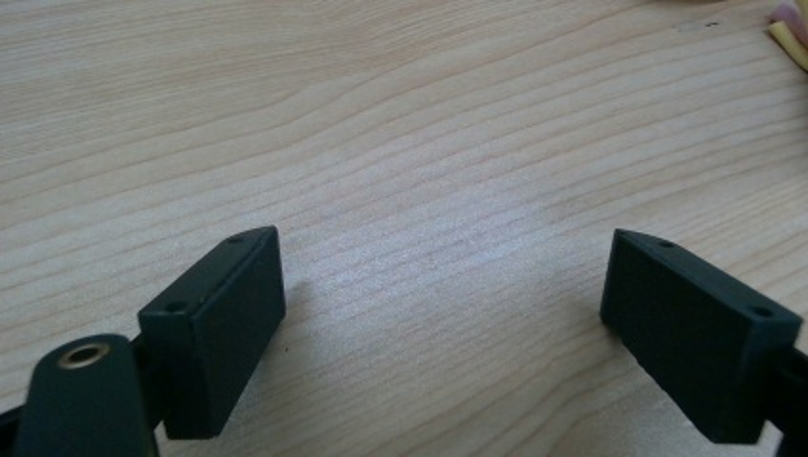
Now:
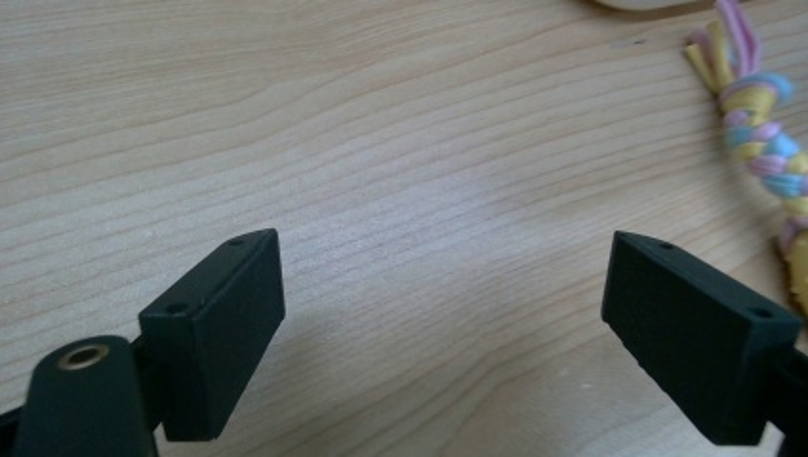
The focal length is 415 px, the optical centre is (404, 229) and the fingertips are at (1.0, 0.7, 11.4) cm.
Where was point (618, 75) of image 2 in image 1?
[691, 60]
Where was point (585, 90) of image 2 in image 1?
[654, 78]
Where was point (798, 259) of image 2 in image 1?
out of view
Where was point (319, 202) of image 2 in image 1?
[359, 208]
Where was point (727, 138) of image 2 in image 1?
out of view
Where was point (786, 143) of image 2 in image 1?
out of view
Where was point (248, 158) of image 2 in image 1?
[283, 163]
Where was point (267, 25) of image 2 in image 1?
[303, 27]
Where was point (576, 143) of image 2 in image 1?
[649, 136]
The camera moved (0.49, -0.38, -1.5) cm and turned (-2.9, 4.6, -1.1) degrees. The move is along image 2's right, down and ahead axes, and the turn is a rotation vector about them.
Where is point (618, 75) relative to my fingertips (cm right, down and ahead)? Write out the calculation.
Match in image 1: (691, 60)
Lens distortion: small
Without the rotation = (691, 60) rotated by (2.9, -4.6, 1.1) degrees = (653, 49)
Disparity in x = 653 − 618 = 35 px
Pixels from centre = 653 − 404 = 249 px
Depth = (focal length × move right − pixels from centre × move ahead) / disparity = (415 × 0.49 − 249 × (-1.5)) / 35 = (203.35 − (-373.5)) / 35 = 576.85 / 35 = 16.5 cm
Right of the camera = (x − centre x) × depth / focal length = (618 − 404) × 16.5 / 415 = 8.5 cm
Down from the camera = (y − centre y) × depth / focal length = (75 − 229) × 16.5 / 415 = -6.1 cm
From the fingertips = (right, down, depth) − fingertips = (8.5, -6.1, 16.5) − (1.0, 0.7, 11.4) = (7.5, -6.8, 5.1) cm
Between the fingers? no
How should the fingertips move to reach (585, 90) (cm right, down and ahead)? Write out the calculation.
Match in image 1: (654, 78)
Lens distortion: small
Without the rotation = (654, 78) rotated by (2.9, -4.6, 1.1) degrees = (618, 65)
Disparity in x = 618 − 585 = 33 px
Pixels from centre = 618 − 404 = 214 px
Depth = (focal length × move right − pixels from centre × move ahead) / disparity = (415 × 0.49 − 214 × (-1.5)) / 33 = (203.35 − (-321)) / 33 = 524.35 / 33 = 15.9 cm
Right of the camera = (x − centre x) × depth / focal length = (585 − 404) × 15.9 / 415 = 6.9 cm
Down from the camera = (y − centre y) × depth / focal length = (90 − 229) × 15.9 / 415 = -5.3 cm
From the fingertips = (right, down, depth) − fingertips = (6.9, -5.3, 15.9) − (1.0, 0.7, 11.4) = (5.9, -6.0, 4.5) cm
Between the fingers? no
